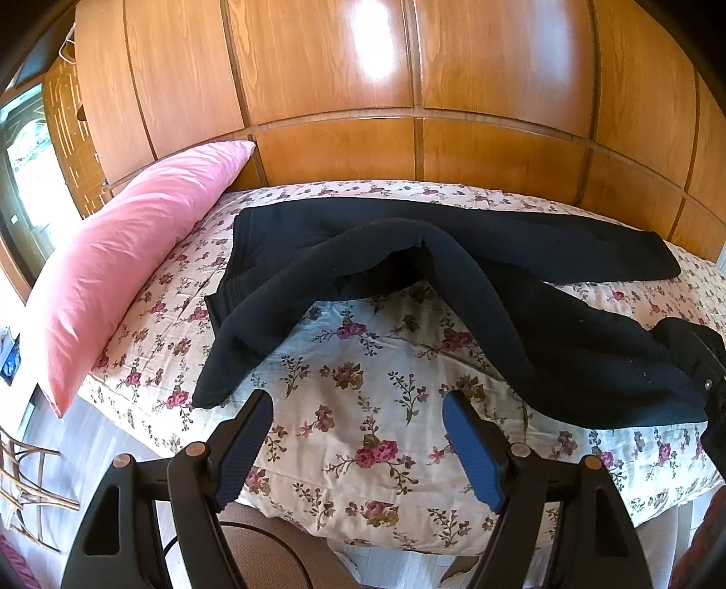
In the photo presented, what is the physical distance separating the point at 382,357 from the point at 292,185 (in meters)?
0.512

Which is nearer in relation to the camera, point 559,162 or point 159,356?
point 159,356

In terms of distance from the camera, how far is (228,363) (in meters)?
0.215

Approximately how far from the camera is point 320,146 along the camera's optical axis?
56.1cm

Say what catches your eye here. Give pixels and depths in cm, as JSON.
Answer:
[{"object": "pink pillow", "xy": [123, 267], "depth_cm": 31.4}, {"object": "black pants", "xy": [522, 290], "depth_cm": 25.7}, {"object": "wooden wall", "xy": [340, 82], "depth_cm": 43.6}, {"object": "bed", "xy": [377, 408], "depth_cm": 21.4}]

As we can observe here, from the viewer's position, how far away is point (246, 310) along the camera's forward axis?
0.194 meters

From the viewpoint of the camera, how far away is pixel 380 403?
21.7 centimetres

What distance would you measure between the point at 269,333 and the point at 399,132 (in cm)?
51.8

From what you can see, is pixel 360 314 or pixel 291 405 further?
pixel 360 314

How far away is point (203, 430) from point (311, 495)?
4.61 inches

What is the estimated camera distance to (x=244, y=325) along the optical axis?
0.200 m

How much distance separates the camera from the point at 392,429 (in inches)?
7.87

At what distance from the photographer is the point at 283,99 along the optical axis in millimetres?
482

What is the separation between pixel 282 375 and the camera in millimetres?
243

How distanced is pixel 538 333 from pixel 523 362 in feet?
0.361

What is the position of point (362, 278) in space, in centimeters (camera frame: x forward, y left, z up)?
(28.8, -0.6, 3.6)

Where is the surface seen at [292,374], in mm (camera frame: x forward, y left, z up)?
(244, 58, -56)
